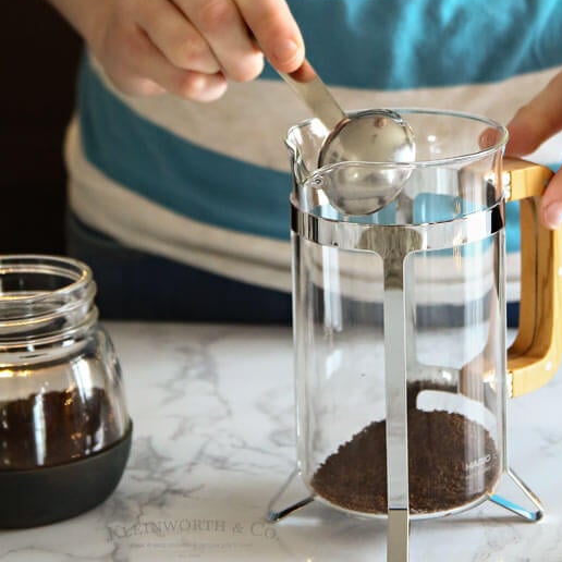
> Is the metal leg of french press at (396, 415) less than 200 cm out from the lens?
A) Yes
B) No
A) Yes
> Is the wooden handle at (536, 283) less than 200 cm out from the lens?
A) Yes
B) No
A) Yes
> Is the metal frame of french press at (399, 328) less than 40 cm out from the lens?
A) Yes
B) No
B) No
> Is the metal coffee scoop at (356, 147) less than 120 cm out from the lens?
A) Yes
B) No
A) Yes
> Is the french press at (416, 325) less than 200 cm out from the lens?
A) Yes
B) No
A) Yes
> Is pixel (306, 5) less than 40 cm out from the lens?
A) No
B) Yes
A) No
